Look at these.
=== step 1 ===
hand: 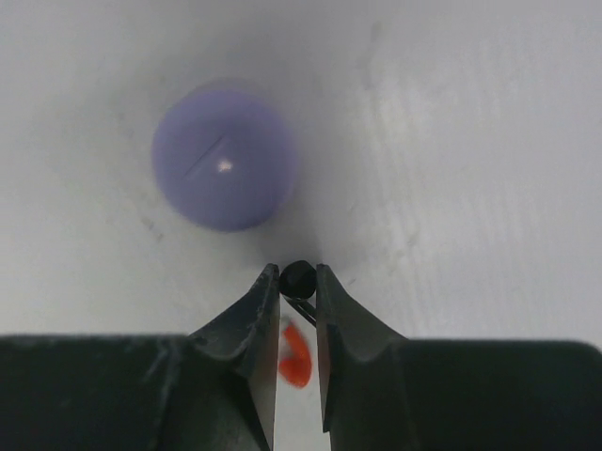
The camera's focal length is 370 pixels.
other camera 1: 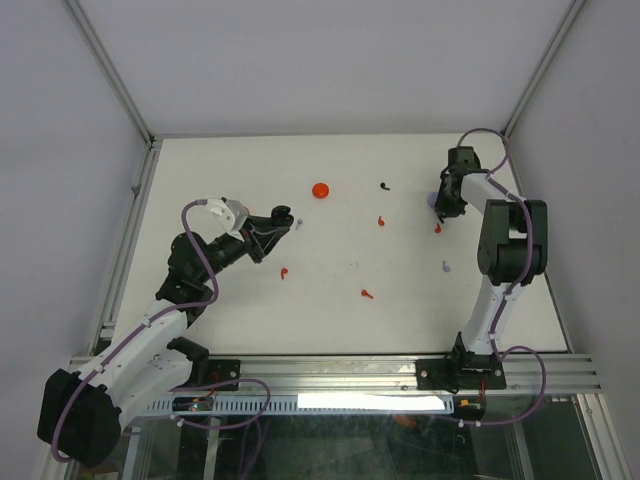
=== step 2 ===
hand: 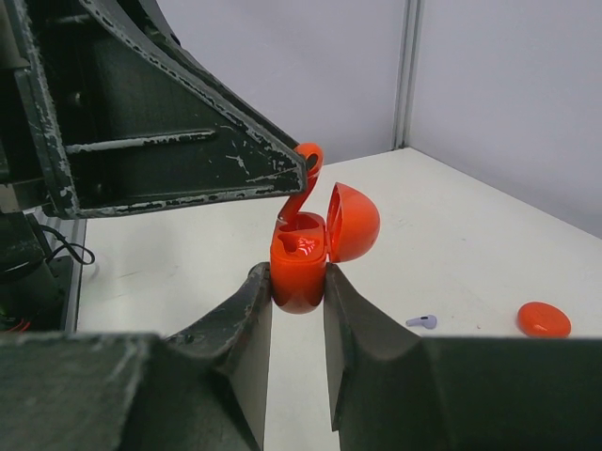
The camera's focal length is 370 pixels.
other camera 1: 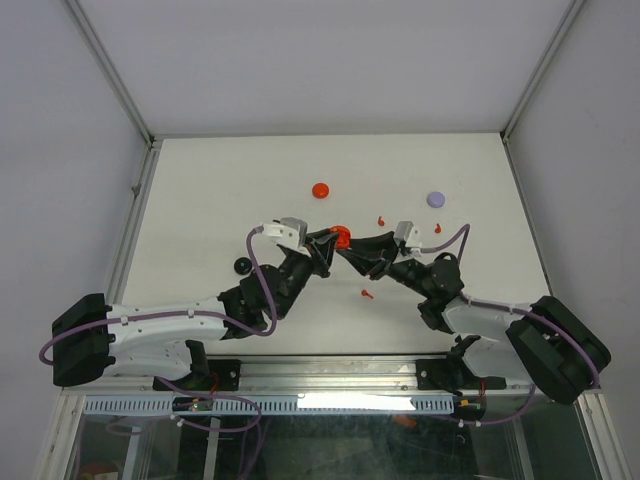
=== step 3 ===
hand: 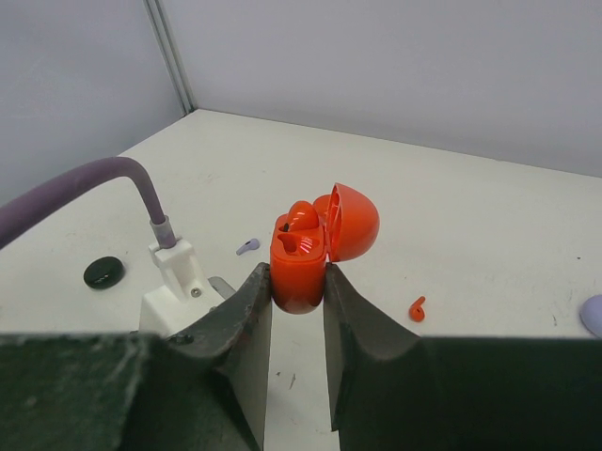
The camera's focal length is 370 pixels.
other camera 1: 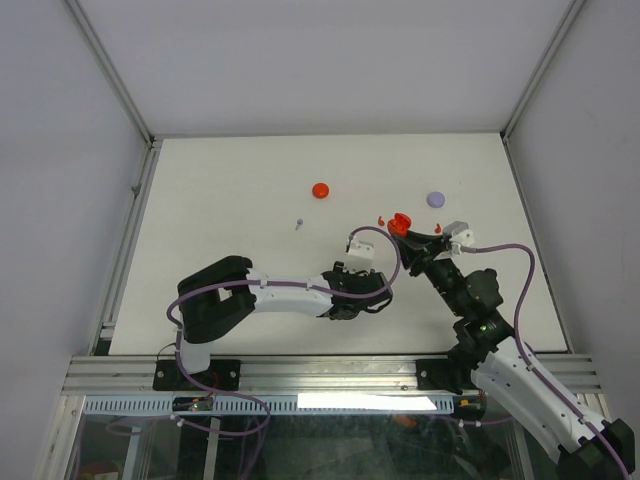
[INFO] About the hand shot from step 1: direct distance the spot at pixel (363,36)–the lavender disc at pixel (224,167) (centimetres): 6.3
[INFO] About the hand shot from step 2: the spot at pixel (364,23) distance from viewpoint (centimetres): 75.9
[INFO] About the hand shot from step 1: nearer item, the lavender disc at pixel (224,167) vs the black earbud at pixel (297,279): lavender disc
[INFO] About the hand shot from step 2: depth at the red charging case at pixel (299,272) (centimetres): 12.3
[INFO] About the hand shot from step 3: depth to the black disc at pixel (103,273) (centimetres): 46.8
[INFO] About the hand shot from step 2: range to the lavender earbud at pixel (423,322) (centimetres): 39.9
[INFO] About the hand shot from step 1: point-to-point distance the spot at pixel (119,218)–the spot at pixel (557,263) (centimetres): 18.1
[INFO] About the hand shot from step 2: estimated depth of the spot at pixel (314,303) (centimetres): 13.2
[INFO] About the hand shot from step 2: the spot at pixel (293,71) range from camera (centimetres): 75.0
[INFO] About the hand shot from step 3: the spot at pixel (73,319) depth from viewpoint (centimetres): 43.9
